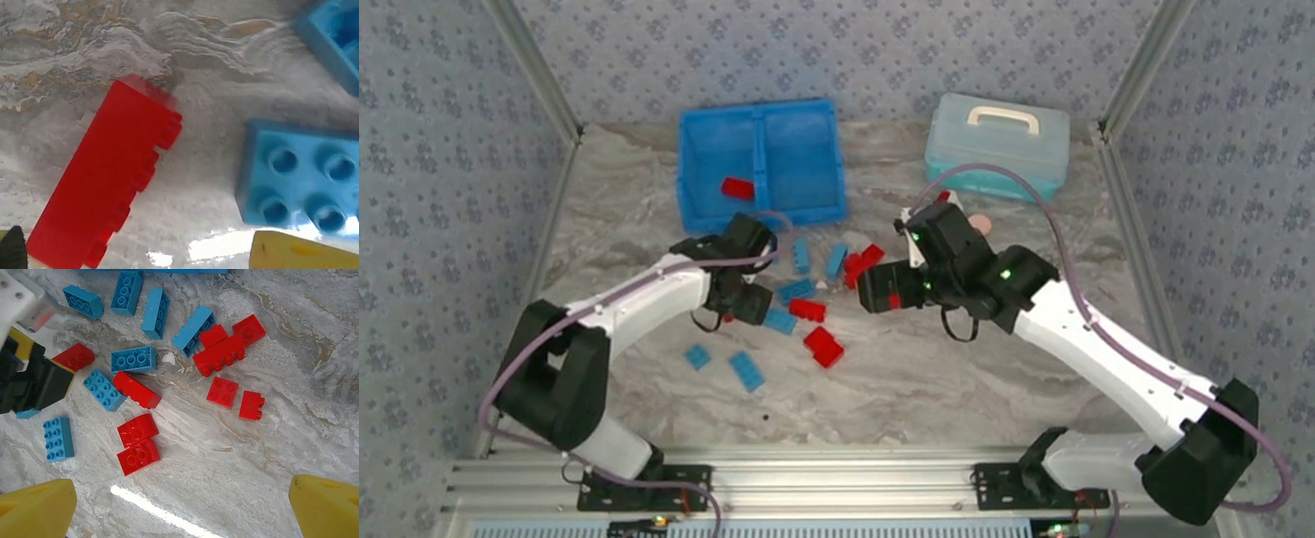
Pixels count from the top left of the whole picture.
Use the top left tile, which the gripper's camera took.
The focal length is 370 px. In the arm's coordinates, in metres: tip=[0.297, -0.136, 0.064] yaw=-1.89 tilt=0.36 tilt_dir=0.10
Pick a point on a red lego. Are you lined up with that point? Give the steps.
Red lego: pixel (107, 178)
Going straight down, the gripper lands at: (154, 188)
Offset right in the picture ≈ -0.011 m
Offset up in the picture ≈ 0.013 m
Picture right, in the arm's axes = (cos(yaw), sin(yaw)) = (cos(-1.89), sin(-1.89)) = (-0.314, -0.949)
Picture up, in the arm's axes = (-sin(yaw), cos(yaw)) = (0.949, -0.314)
Move = offset right × picture right + offset up × picture up = -0.011 × (-0.314, -0.949) + 0.013 × (0.949, -0.314) = (0.016, 0.006) m
New position = tip + move = (0.297, -0.136) + (0.016, 0.006) = (0.313, -0.130) m
Distance to move = √(0.016² + 0.006²) = 0.017 m
Lined up (within 0.02 m)? 0.017 < 0.02, so yes
